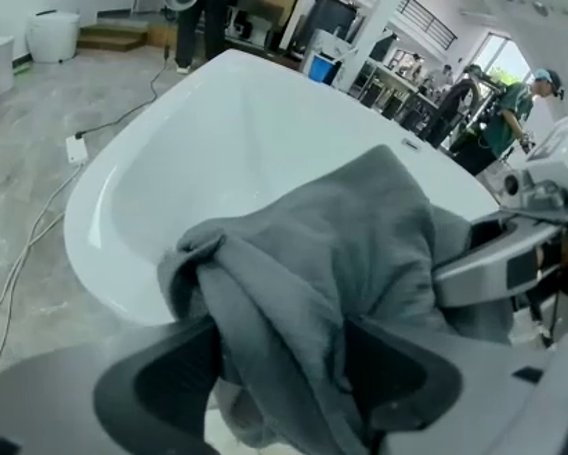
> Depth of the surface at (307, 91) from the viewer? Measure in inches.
Close to 21.9 in.
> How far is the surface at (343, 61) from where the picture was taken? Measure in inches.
The depth is 69.6 in.
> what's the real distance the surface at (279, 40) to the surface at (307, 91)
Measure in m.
About 2.486 m apart.
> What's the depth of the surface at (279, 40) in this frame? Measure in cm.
Roughly 207.5 cm from the viewpoint.
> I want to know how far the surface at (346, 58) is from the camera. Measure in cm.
174.4 cm.
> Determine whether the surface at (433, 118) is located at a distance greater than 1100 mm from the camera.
Yes
